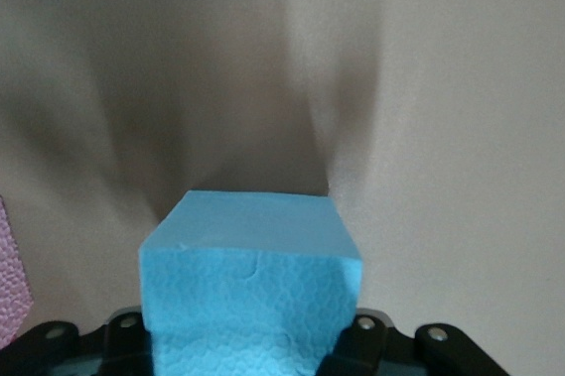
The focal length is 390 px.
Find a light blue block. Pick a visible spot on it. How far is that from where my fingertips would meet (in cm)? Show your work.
Where the fingertips would meet: at (255, 301), depth ≈ 16.4 cm
Light blue block: at (250, 275), depth ≈ 10.2 cm
Forward = object depth - fingertip depth = 10.2 - 16.4 = -6.2 cm
Right of the fingertips ≈ 0.3 cm
Down from the fingertips ≈ -3.1 cm
Straight-line distance = sqrt(forward^2 + right^2 + down^2) = sqrt((-6.2)^2 + 0.3^2 + (-3.1)^2) = 6.9 cm
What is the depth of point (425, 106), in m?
0.15
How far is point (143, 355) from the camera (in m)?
0.09
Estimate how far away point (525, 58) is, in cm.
14.0
